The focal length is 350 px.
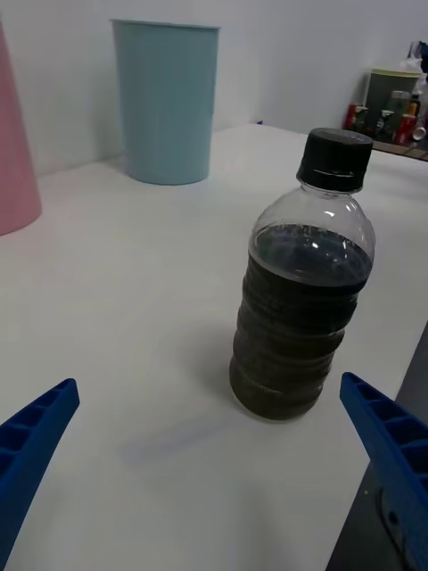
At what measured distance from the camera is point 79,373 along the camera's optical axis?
0.27 m

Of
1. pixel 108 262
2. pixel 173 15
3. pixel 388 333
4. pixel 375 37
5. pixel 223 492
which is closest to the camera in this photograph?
pixel 223 492

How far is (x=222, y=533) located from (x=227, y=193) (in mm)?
487

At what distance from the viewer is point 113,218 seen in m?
0.49

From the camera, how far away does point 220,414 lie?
0.25m

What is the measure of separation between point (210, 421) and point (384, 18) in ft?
5.72

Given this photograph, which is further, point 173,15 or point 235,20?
point 235,20

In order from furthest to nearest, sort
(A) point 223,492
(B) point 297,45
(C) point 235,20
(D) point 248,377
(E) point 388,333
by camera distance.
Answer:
(B) point 297,45 → (C) point 235,20 → (E) point 388,333 → (D) point 248,377 → (A) point 223,492

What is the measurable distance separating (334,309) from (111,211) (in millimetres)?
399

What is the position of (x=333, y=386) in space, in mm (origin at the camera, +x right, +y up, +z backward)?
(93, -77, -270)

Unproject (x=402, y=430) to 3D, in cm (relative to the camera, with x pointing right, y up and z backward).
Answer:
(6.3, -4.7, -11.5)

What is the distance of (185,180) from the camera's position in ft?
1.95

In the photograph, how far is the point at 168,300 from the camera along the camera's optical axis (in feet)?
1.13

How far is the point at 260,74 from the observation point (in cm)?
93.3

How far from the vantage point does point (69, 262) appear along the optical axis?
390 mm

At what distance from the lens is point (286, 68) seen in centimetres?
101.5

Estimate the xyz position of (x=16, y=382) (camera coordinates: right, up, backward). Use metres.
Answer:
(-0.146, -0.071, -0.259)

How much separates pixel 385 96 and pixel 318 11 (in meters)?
0.63

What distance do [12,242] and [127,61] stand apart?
1.003 ft

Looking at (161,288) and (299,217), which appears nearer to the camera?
(299,217)

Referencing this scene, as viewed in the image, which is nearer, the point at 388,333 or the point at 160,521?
the point at 160,521

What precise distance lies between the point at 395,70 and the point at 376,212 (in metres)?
1.28

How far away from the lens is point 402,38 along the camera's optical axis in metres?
1.61
